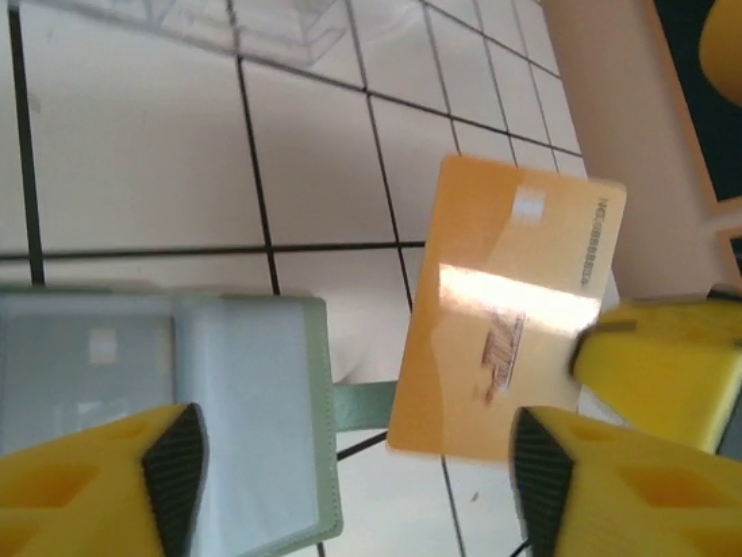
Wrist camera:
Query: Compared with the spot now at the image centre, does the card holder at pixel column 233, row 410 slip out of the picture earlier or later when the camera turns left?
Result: Later
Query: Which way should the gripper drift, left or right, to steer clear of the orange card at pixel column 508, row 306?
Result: Left
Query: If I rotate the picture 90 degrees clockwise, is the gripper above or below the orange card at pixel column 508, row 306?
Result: Above
